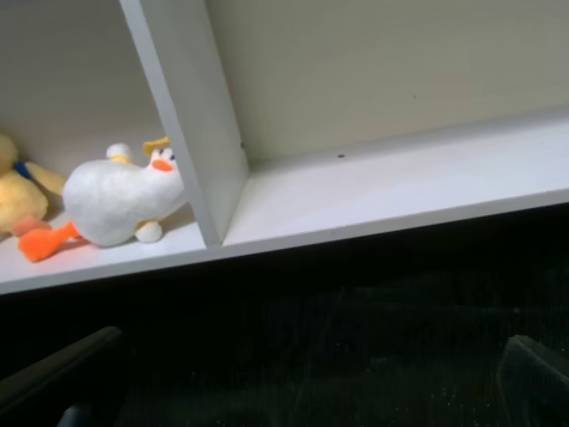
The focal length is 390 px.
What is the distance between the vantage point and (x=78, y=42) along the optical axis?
40.7 centimetres

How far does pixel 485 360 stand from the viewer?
0.267 metres

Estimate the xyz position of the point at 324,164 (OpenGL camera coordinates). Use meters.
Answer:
(0.046, 0.055, -0.441)

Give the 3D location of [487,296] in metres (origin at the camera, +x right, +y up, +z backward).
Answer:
(0.172, -0.070, -0.318)

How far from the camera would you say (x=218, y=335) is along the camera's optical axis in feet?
1.187

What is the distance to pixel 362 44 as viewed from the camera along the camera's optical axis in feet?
1.353

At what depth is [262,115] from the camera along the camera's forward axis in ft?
1.491

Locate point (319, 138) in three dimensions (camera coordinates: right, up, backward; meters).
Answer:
(0.043, 0.090, -0.465)

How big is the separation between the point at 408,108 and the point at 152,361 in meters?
0.372

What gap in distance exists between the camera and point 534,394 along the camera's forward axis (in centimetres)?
7.7

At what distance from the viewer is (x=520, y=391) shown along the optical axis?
0.271 feet

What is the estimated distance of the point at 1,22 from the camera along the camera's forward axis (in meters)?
0.403

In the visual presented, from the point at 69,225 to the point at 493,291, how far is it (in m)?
0.379

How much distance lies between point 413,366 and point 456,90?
1.012 feet

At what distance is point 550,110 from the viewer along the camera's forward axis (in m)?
0.427

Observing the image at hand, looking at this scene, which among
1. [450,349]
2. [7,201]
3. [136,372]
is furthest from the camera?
[7,201]

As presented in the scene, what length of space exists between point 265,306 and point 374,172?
0.173 m

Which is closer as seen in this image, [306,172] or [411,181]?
[411,181]

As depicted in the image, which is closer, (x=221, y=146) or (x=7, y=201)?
(x=221, y=146)

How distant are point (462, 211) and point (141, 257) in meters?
0.265

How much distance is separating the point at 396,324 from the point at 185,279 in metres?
0.248

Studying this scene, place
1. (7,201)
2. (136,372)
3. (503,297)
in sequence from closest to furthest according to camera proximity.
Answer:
1. (503,297)
2. (136,372)
3. (7,201)

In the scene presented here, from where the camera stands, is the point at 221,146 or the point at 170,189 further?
the point at 221,146
